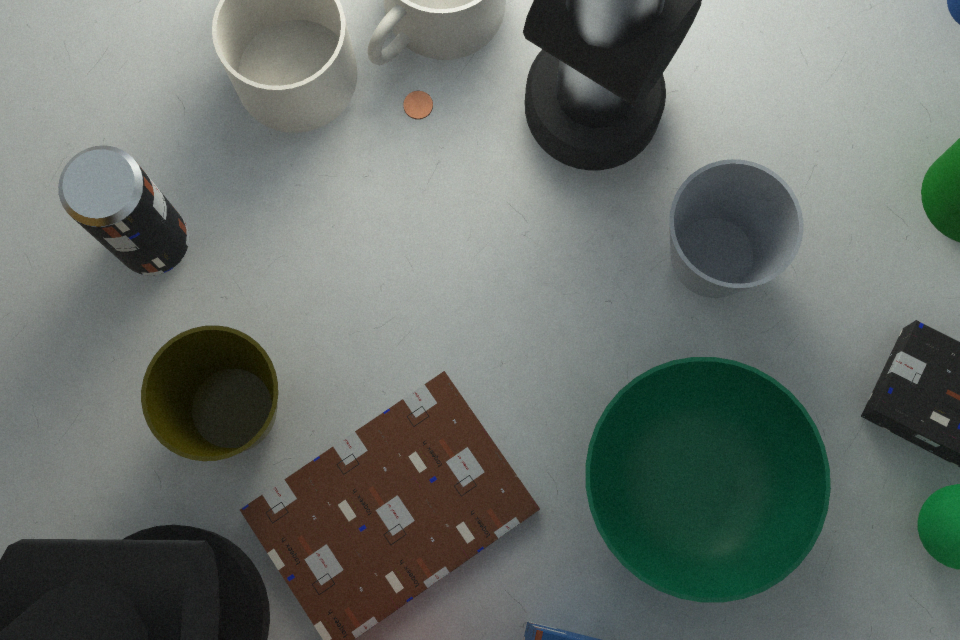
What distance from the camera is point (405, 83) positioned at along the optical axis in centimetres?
93.7

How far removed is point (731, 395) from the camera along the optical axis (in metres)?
0.86

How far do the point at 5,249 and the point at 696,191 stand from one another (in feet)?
1.63

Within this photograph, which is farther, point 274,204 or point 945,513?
point 274,204

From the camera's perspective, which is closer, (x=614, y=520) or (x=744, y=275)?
(x=614, y=520)

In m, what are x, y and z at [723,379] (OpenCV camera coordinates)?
(0.165, 0.040, 0.850)

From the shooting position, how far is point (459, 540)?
856 millimetres

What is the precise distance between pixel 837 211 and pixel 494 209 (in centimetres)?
25.0

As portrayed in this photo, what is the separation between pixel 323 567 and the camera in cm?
85.3

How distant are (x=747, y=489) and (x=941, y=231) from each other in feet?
0.78

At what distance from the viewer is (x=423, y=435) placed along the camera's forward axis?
0.87 metres

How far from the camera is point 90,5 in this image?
95.1cm

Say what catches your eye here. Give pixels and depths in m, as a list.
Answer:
- cup (733, 228): 0.909 m

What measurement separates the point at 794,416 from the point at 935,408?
0.10 meters

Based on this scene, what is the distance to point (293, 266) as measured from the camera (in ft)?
2.98

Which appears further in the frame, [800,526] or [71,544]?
[800,526]

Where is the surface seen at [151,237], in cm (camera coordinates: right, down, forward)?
(-21.8, -5.5, 83.4)

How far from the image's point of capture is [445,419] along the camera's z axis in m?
0.87
